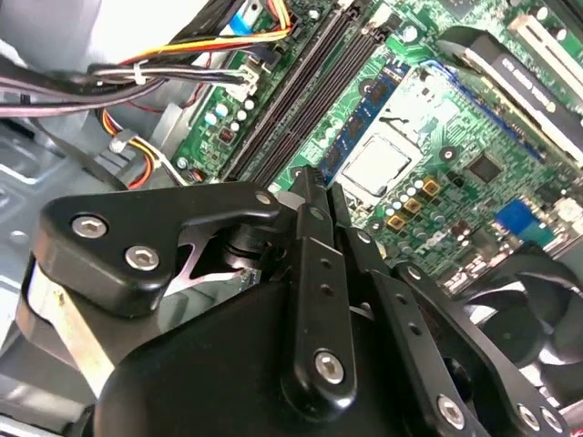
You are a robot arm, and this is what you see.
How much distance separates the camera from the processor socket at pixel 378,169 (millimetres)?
255 mm
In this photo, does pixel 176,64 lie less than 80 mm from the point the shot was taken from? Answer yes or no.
No
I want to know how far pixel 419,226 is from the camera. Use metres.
0.285 m
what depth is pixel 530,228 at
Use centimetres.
25.1 cm
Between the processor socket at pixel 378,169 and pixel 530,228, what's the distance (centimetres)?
11.5 cm
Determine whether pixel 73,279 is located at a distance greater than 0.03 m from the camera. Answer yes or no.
Yes
